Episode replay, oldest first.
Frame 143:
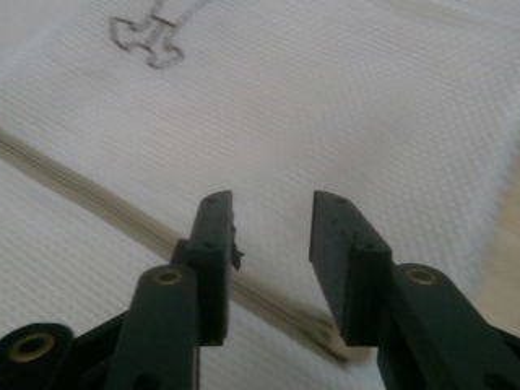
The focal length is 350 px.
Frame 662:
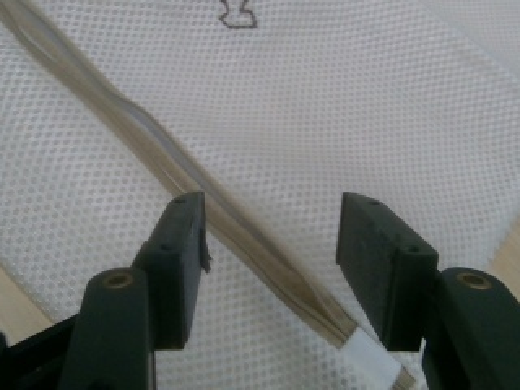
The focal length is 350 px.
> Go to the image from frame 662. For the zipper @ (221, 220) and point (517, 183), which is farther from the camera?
Probably point (517, 183).
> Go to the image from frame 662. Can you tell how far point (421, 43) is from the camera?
21.7 centimetres.
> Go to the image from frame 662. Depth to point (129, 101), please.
17.9 centimetres from the camera.
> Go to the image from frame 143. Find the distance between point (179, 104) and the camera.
18.8 centimetres, roughly.
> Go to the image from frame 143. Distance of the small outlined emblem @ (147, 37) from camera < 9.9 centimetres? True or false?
false
